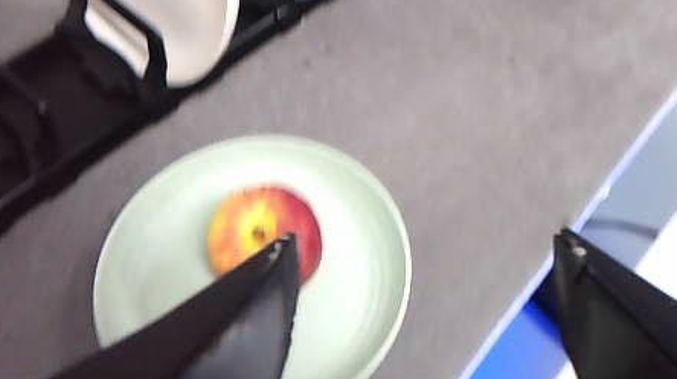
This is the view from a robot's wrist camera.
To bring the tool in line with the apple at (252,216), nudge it left.
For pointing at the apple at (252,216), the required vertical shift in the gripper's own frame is down.
